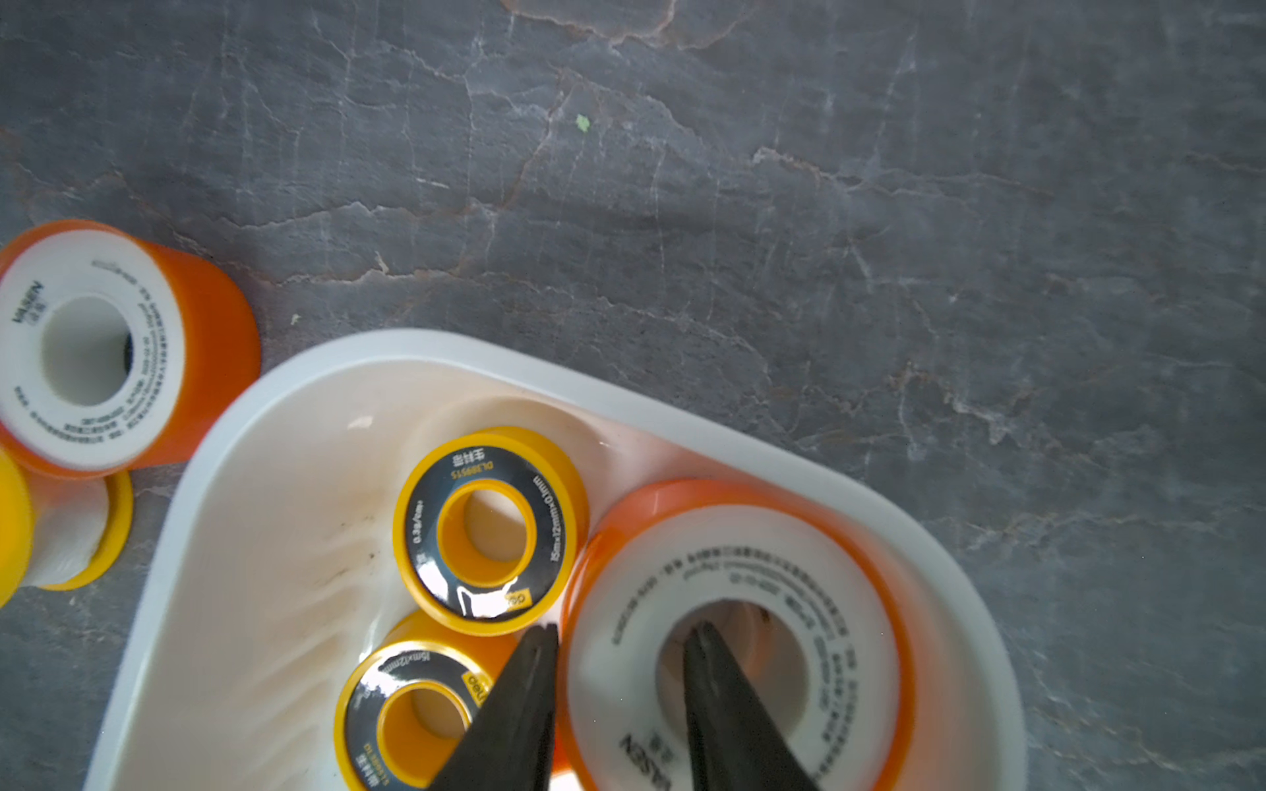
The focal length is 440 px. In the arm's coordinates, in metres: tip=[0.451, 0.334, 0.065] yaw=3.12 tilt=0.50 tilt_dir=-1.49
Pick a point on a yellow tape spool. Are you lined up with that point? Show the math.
Yellow tape spool: at (485, 594)
Going straight down, the gripper lands at: (622, 646)
Gap right in the picture ~ -0.041 m
Gap up in the picture ~ -0.003 m
Picture right, in the arm's axes = (cos(yaw), sin(yaw)) = (cos(3.12), sin(3.12)) = (-1.000, 0.022)
Picture up, in the arm's axes = (-sin(yaw), cos(yaw)) = (-0.022, -1.000)
Move = gap right * picture right + gap up * picture up = -0.041 * (-1.000, 0.022) + (-0.003) * (-0.022, -1.000) = (0.041, 0.002) m
New position = tip + move = (0.451, 0.334) + (0.041, 0.002) = (0.492, 0.336) m
Distance to move = sqrt(0.041**2 + 0.002**2) = 0.041 m
Lined up (within 0.02 m)? 0.041 >= 0.02, so no
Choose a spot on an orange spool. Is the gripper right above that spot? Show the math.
Orange spool: at (160, 303)
Going straight down, the gripper lands at: (622, 646)
Gap right in the picture ~ -0.139 m
Gap up in the picture ~ 0.075 m
Picture right, in the arm's axes = (cos(yaw), sin(yaw)) = (cos(3.12), sin(3.12)) = (-1.000, 0.022)
Picture up, in the arm's axes = (-sin(yaw), cos(yaw)) = (-0.022, -1.000)
Move = gap right * picture right + gap up * picture up = -0.139 * (-1.000, 0.022) + 0.075 * (-0.022, -1.000) = (0.137, -0.078) m
New position = tip + move = (0.451, 0.334) + (0.137, -0.078) = (0.588, 0.256) m
Distance to move = sqrt(0.137**2 + (-0.078)**2) = 0.158 m
Lined up (within 0.02 m)? 0.158 >= 0.02, so no
